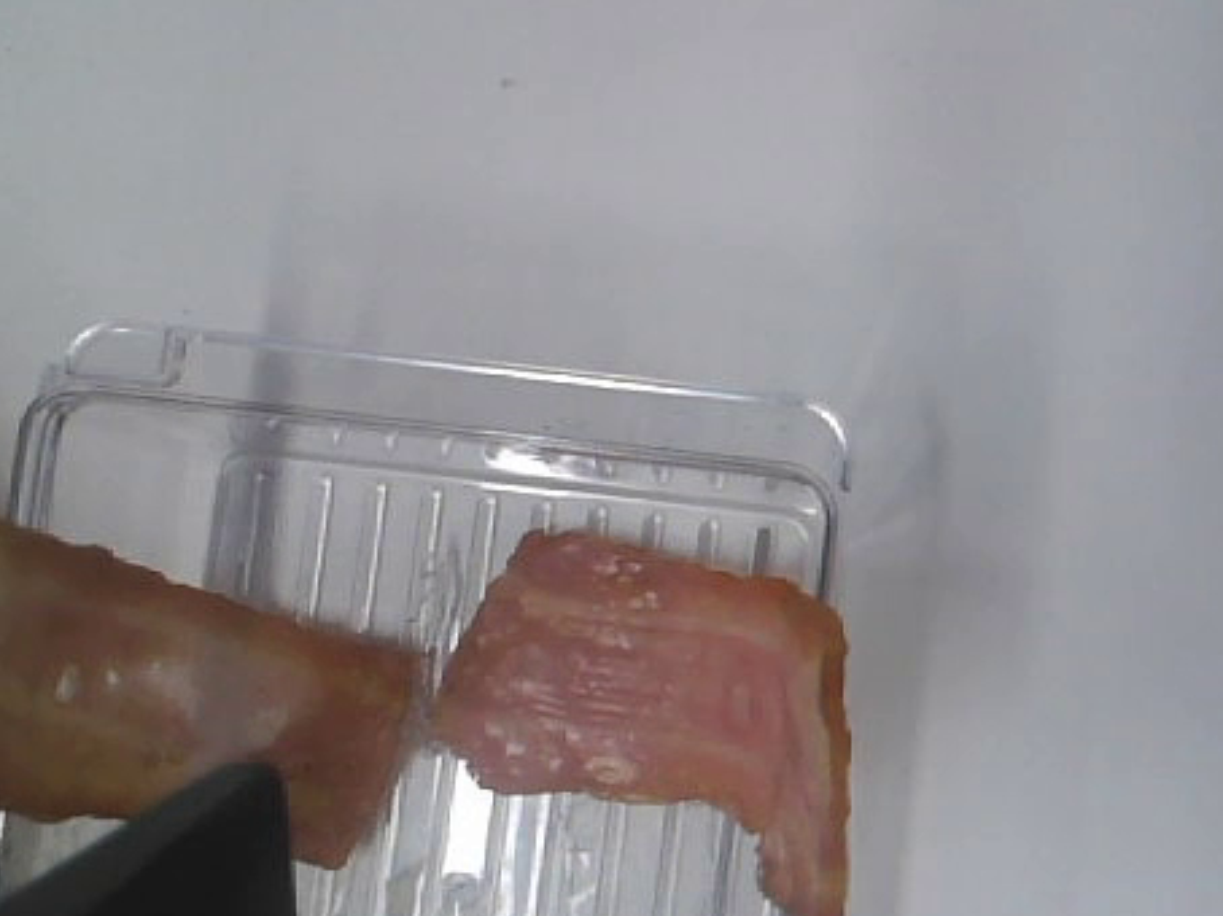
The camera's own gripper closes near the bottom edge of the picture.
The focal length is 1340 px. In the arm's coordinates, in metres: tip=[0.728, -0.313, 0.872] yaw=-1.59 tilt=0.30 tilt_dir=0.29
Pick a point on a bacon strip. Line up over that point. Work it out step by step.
Bacon strip: pixel (103, 682)
Going straight down, the gripper lands at: (838, 731)
Gap right in the picture: about -0.127 m
Gap up in the picture: about -0.005 m (as if seen from straight overhead; perspective puts the point's pixel above the landing spot)
Picture right, in the arm's axes = (cos(yaw), sin(yaw)) = (cos(-1.59), sin(-1.59)) = (-0.019, -1.000)
Picture up, in the arm's axes = (-sin(yaw), cos(yaw)) = (1.000, -0.019)
Move = gap right * picture right + gap up * picture up = -0.127 * (-0.019, -1.000) + (-0.005) * (1.000, -0.019) = (-0.003, 0.127) m
Target = tip + move = (0.728, -0.313) + (-0.003, 0.127) = (0.725, -0.186) m
Distance to move = sqrt((-0.003)^2 + 0.127^2) = 0.127 m
Lined up to begin with (within 0.02 m)? 0.127 >= 0.02, so no
